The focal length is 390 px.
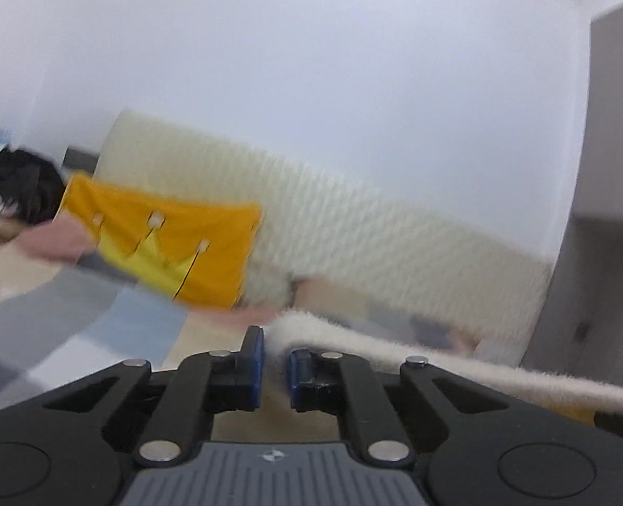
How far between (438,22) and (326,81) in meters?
0.58

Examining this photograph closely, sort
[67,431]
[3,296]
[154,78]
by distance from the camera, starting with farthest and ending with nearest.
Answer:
[154,78] > [3,296] > [67,431]

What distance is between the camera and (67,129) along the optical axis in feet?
4.34

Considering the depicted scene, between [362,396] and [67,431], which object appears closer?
[67,431]

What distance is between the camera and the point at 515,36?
1.39 meters

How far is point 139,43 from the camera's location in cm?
129.5

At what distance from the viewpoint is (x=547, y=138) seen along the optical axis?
4.784ft

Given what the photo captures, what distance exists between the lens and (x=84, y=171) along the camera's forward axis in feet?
4.37

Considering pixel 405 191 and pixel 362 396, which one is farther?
pixel 405 191

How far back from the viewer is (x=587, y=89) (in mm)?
1421

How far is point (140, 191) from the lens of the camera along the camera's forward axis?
49.21 inches

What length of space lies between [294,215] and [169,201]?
1.371ft

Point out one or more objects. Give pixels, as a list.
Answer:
- garment (456,362)

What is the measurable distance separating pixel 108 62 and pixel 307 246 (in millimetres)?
1100

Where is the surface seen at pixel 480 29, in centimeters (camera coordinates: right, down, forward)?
(76.2, -96.2, 138.0)

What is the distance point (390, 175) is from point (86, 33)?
4.597ft

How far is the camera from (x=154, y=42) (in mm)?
1301

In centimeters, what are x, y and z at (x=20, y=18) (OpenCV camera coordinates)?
(-112.2, -93.1, 99.7)
